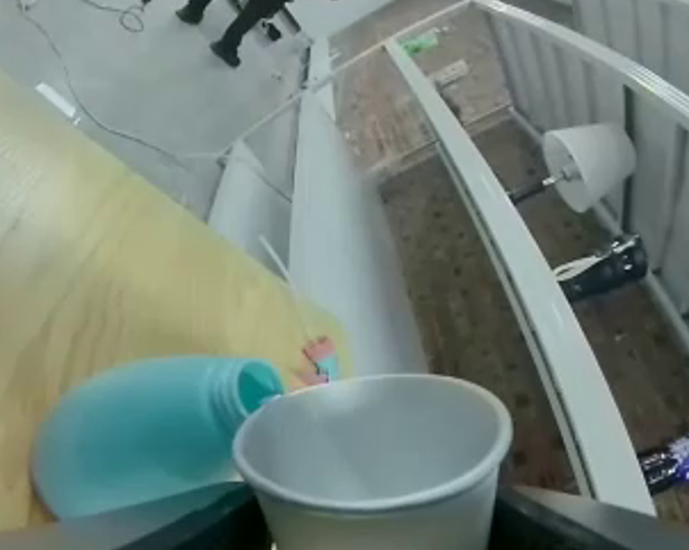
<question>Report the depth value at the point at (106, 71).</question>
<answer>approximately 4.1 feet</answer>
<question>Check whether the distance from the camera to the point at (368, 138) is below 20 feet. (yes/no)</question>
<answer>yes</answer>
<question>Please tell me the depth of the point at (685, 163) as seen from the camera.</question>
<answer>approximately 1.6 feet</answer>
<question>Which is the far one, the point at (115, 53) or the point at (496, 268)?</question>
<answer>the point at (115, 53)</answer>
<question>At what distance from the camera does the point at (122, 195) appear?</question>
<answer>approximately 0.9 feet</answer>
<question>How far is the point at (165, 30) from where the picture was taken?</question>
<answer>approximately 5.9 feet</answer>
